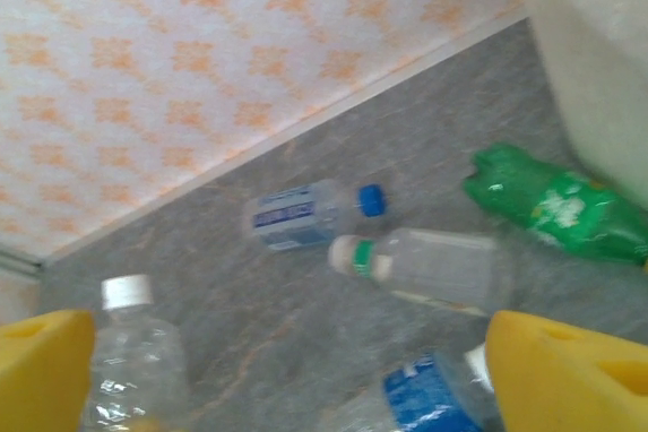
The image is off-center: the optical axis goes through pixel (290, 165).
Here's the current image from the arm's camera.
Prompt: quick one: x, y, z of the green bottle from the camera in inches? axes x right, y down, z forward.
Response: (8.3, 1.4, 12.7)

